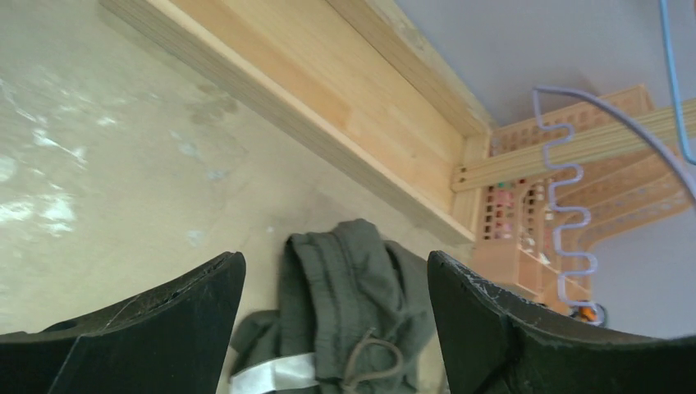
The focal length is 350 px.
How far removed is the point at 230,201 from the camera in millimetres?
385

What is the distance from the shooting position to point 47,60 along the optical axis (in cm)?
30.2

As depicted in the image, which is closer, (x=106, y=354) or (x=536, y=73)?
(x=106, y=354)

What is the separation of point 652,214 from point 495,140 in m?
0.362

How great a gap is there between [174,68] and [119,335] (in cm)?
36.9

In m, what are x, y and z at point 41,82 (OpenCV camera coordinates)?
(-0.265, -0.100, 0.297)

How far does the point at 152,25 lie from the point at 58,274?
0.240 m

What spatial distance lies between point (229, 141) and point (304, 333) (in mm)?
225

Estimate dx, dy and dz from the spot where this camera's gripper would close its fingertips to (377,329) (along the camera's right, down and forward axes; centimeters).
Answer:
(3.2, 10.4, 20.5)

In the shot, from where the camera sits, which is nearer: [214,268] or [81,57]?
[214,268]

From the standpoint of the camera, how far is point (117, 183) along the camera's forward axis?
32.1 cm

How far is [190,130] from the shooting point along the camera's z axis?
369mm

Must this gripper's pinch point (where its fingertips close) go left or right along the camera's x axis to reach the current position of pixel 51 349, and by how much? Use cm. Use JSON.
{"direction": "left", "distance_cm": 3.9}

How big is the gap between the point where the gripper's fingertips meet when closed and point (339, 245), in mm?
221

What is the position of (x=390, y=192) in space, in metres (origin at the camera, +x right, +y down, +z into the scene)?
(0.053, -0.011, 0.506)

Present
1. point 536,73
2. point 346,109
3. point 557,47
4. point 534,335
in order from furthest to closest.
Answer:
point 536,73 > point 557,47 > point 346,109 > point 534,335

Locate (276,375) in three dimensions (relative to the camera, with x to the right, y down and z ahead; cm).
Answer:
(-7.5, 17.0, 34.1)

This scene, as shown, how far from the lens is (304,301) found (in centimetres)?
38.6

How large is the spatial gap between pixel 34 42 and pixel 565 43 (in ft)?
2.335

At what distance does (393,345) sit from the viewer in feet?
1.132

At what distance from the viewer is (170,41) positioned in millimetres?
350

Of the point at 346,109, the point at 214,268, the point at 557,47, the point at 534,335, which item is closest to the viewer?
the point at 534,335

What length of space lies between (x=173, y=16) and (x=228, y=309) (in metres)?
0.313

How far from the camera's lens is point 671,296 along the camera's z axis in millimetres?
689

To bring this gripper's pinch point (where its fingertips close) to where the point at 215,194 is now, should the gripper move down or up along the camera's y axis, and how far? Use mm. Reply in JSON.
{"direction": "up", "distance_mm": 32}

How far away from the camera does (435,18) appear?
2.091 feet
